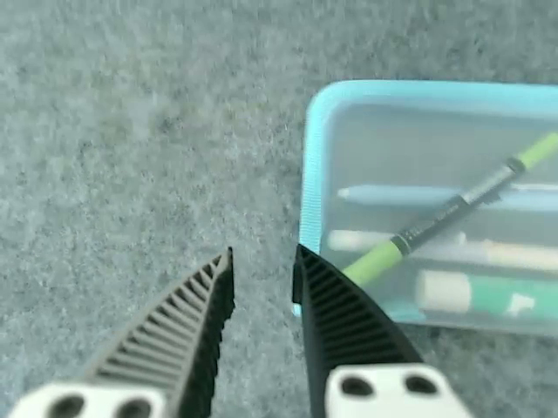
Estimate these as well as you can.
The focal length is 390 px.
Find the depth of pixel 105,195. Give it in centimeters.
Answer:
Pixel 105,195 sits about 21.4 centimeters away.
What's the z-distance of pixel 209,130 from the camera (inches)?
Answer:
Maybe 8.4 inches.
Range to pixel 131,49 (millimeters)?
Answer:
Close to 221 millimeters.
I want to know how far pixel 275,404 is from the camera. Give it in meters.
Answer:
I'd estimate 0.197 meters.
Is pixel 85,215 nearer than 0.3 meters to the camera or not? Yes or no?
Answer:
yes
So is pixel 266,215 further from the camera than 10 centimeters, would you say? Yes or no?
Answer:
yes
